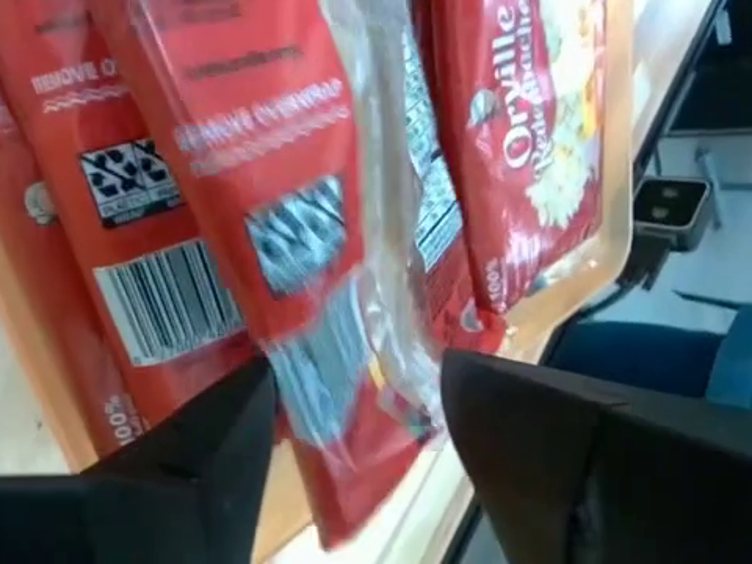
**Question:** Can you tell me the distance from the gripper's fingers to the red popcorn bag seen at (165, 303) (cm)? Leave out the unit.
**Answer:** 4.4

